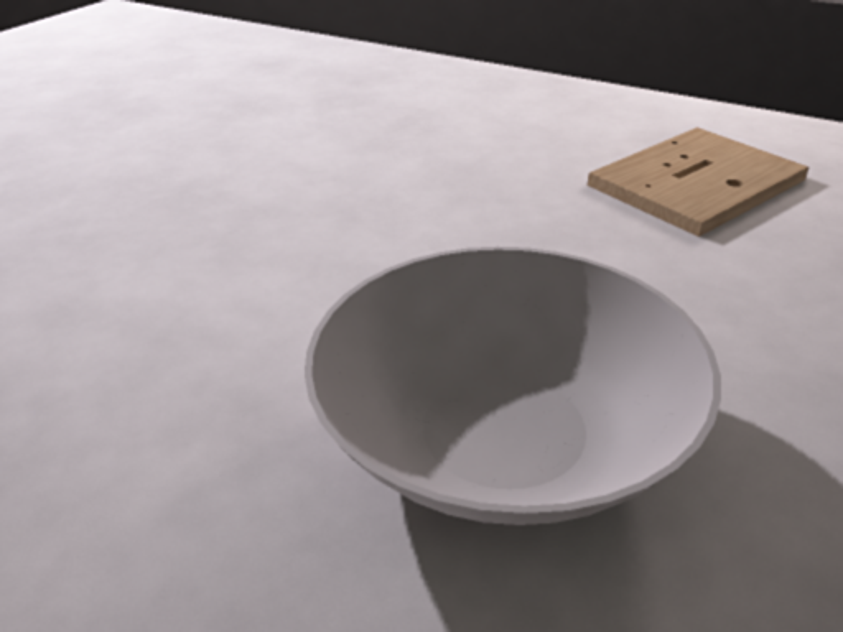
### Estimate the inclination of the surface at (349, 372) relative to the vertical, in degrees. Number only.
37

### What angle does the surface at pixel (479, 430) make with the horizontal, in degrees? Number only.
0

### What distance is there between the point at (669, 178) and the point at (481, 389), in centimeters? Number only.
24.8

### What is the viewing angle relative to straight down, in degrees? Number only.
54

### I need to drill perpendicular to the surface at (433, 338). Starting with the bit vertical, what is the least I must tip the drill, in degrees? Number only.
43

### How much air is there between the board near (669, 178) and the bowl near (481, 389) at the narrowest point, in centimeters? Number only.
13.8

